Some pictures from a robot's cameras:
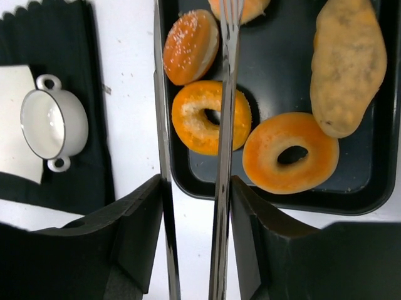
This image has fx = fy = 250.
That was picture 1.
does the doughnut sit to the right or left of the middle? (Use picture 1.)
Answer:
Right.
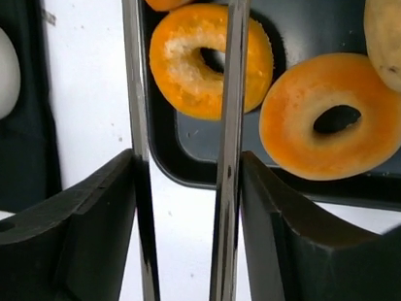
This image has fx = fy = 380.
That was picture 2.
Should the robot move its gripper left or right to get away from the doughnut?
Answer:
Left.
